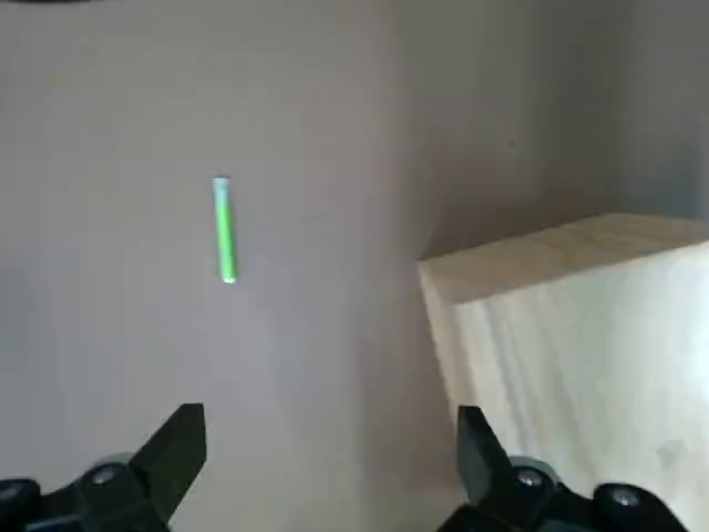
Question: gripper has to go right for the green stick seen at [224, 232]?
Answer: Nope

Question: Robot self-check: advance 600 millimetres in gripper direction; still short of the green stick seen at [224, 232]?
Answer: Nope

